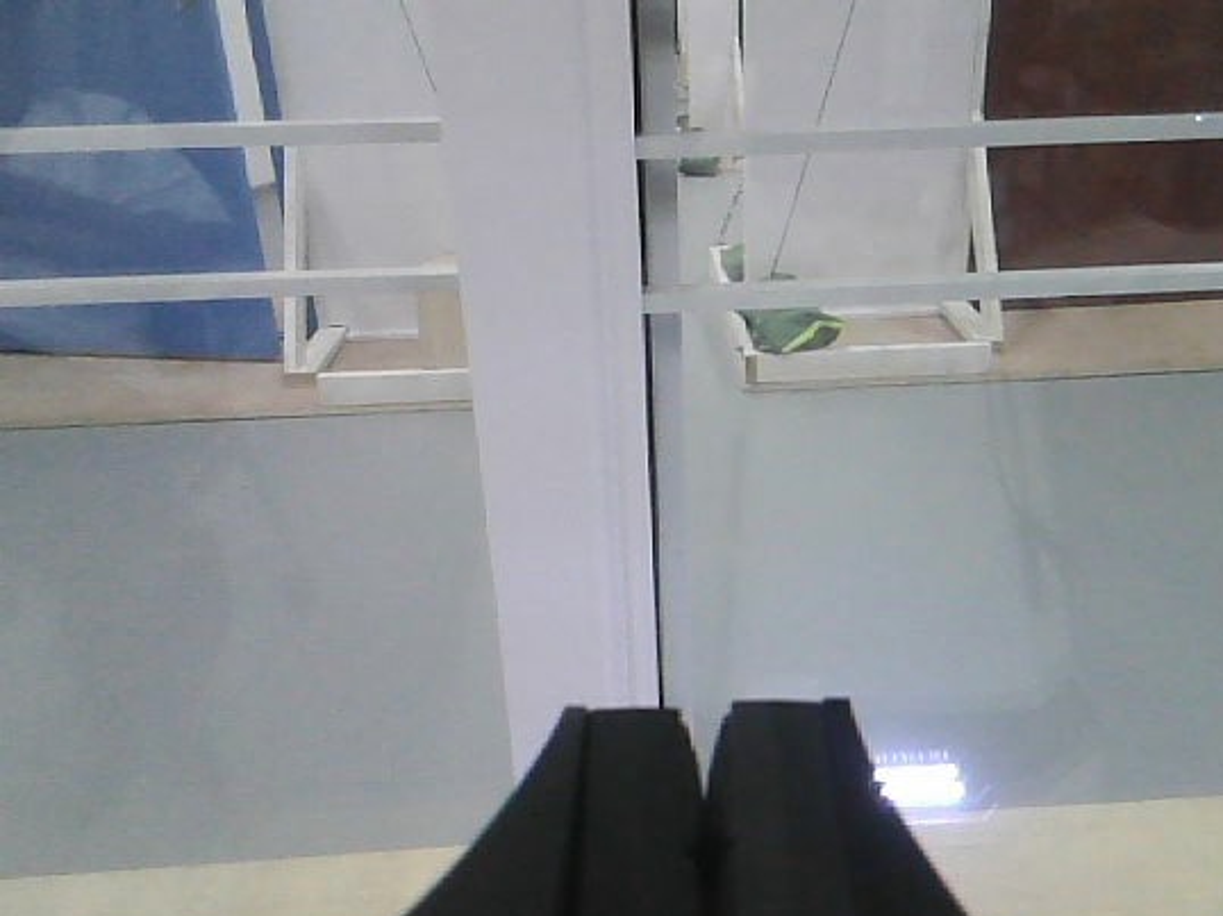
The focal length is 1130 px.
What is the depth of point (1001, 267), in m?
0.512
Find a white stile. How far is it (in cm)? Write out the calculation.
Pixel: (558, 410)
Edge pixels: (472, 387), (642, 367)
Span in pixels = sqrt((642 - 472)^2 + (387 - 367)^2) = 171 px
True span: about 7.4 cm
Distance = focal length * true span / span in pixels = 1130 * 7.4 / 171 = 48.9 cm
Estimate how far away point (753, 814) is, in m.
0.093
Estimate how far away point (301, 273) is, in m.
0.515
